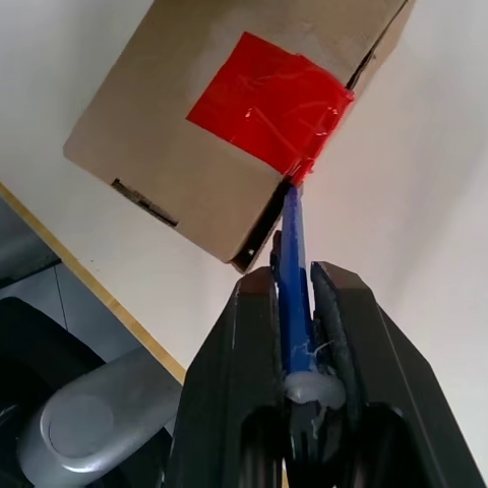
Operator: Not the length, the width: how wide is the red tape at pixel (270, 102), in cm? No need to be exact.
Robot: 5 centimeters.
